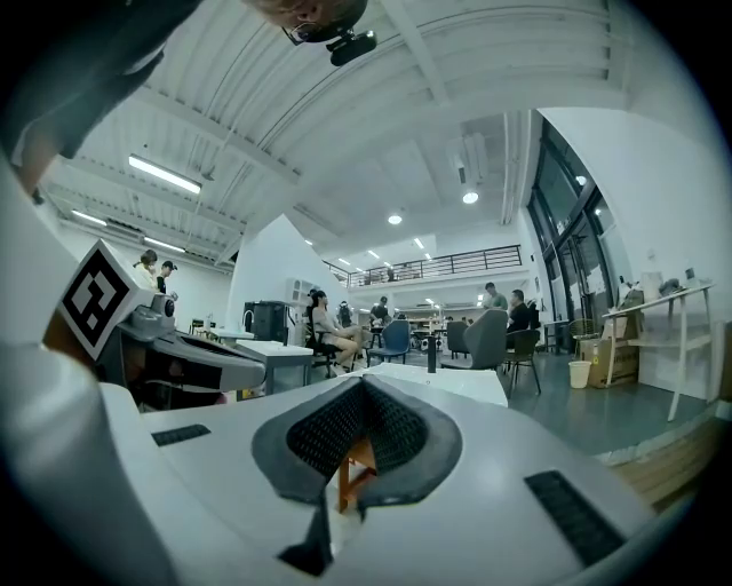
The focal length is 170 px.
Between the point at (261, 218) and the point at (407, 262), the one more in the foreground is the point at (261, 218).
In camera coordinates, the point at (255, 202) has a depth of 8.2 feet.
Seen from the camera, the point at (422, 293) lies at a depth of 20.7 feet.
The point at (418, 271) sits 21.9 feet from the camera.
